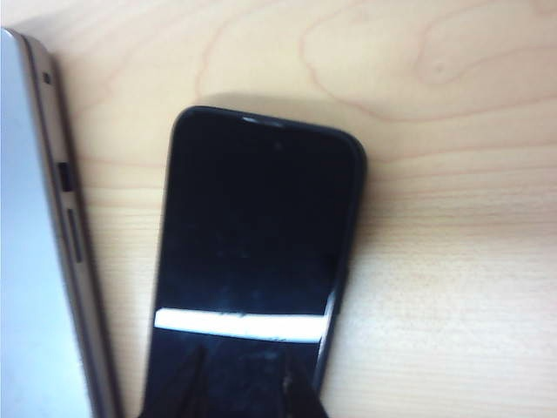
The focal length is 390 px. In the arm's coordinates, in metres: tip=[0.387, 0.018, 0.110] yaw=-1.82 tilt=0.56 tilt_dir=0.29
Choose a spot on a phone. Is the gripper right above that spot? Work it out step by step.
Phone: pixel (264, 189)
Where the gripper would land: (309, 294)
Gap right in the image ≈ -0.018 m
Gap up in the image ≈ 0.040 m
Image right, in the arm's axes = (cos(yaw), sin(yaw)) = (cos(-1.82), sin(-1.82)) = (-0.247, -0.969)
Image up, in the arm's axes = (-sin(yaw), cos(yaw)) = (0.969, -0.247)
Move = gap right × image right + gap up × image up = -0.018 × (-0.247, -0.969) + 0.040 × (0.969, -0.247) = (0.043, 0.008) m
Goal = tip + move = (0.387, 0.018) + (0.043, 0.008) = (0.430, 0.026) m
Distance to move = √(0.043² + 0.008²) = 0.044 m
Lined up (within 0.02 m)? 0.044 ≥ 0.02, so no
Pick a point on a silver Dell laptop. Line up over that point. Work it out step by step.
Silver Dell laptop: pixel (57, 370)
Where the gripper would land: (309, 294)
Gap right in the image ≈ -0.124 m
Gap up in the image ≈ -0.051 m
Image right, in the arm's axes = (cos(yaw), sin(yaw)) = (cos(-1.82), sin(-1.82)) = (-0.247, -0.969)
Image up, in the arm's axes = (-sin(yaw), cos(yaw)) = (0.969, -0.247)
Move = gap right × image right + gap up × image up = -0.124 × (-0.247, -0.969) + (-0.051) × (0.969, -0.247) = (-0.019, 0.133) m
Goal = tip + move = (0.387, 0.018) + (-0.019, 0.133) = (0.368, 0.151) m
Distance to move = √((-0.019)² + 0.133²) = 0.134 m
Lined up to begin with (within 0.02 m)? 0.134 ≥ 0.02, so no
